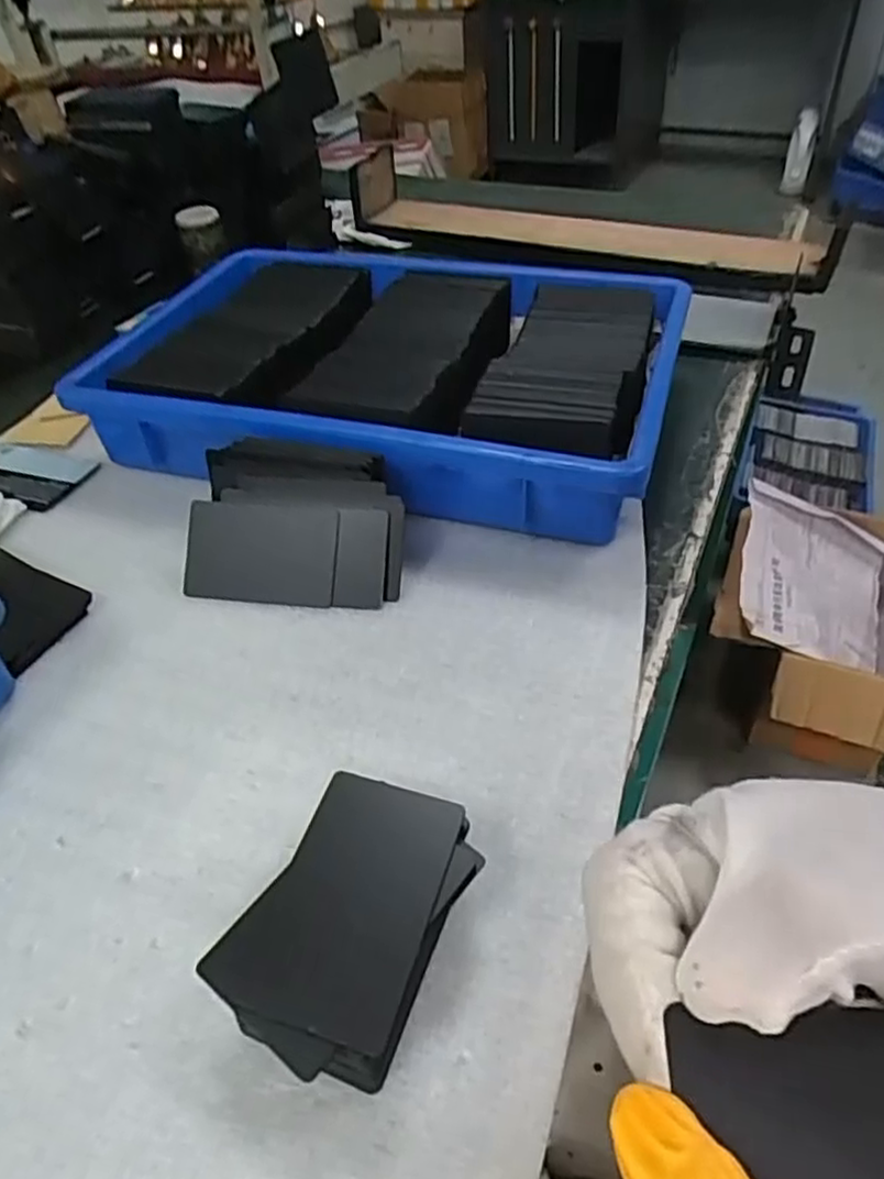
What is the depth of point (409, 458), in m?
0.48
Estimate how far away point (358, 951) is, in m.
0.25
